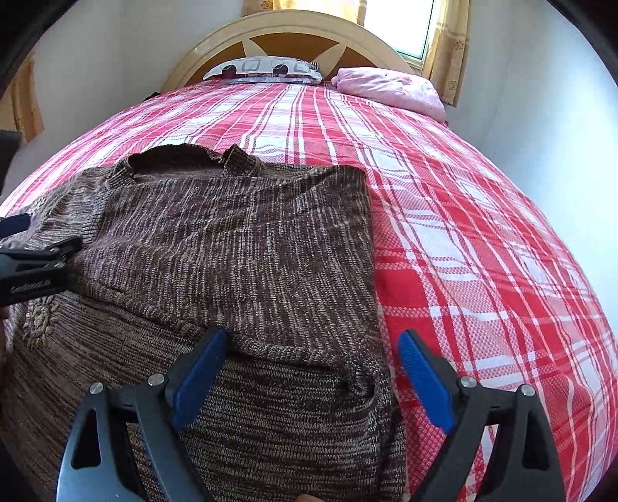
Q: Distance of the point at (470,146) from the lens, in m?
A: 0.615 m
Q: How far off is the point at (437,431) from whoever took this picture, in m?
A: 0.079 m
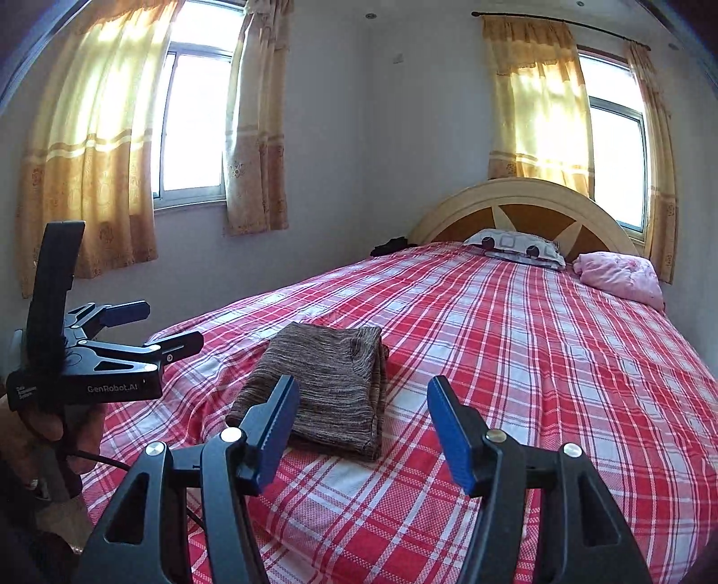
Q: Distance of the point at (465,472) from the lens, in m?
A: 0.071 m
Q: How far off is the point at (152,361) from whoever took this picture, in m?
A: 0.134 m
